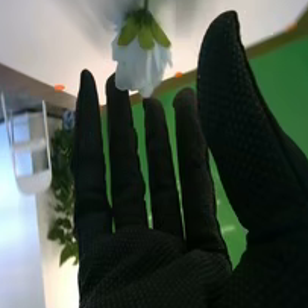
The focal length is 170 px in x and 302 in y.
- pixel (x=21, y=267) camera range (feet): 8.1
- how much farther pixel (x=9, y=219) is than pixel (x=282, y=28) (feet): 7.4
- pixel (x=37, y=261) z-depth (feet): 8.1
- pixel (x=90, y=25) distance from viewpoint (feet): 0.5
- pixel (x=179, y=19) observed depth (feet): 0.5
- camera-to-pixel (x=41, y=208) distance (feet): 8.5
